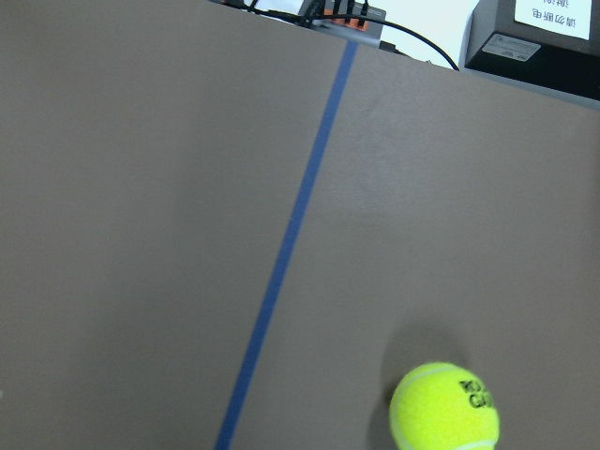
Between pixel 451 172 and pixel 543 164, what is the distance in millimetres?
81

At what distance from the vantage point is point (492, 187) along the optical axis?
35.6cm

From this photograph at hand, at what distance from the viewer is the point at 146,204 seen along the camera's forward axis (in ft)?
1.097

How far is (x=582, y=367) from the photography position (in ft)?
1.088

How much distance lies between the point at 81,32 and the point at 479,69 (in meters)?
0.398

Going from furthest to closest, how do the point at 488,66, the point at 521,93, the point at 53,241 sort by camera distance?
the point at 488,66 > the point at 521,93 > the point at 53,241

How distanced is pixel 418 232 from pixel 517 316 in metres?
0.100

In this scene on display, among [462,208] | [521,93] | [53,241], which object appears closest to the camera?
[53,241]

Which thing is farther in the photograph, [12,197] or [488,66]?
[488,66]

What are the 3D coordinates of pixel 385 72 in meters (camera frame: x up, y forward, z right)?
(0.129, 0.371, 0.073)

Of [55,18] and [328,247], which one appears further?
[55,18]

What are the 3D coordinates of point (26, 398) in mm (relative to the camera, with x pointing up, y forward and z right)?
(-123, 301, -191)

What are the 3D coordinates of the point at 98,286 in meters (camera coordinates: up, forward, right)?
(-0.047, 0.320, -0.149)

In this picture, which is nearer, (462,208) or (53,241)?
(53,241)

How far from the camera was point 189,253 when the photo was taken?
0.329 meters

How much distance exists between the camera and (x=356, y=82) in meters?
0.367

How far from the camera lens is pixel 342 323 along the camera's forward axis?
326 mm

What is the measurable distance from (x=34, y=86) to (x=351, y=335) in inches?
12.58

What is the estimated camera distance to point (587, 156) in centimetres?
36.8

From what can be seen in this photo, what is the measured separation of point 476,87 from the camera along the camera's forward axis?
1.227ft

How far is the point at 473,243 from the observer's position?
1.135ft

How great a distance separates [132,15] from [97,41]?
0.123ft

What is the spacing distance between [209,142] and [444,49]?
30.4cm
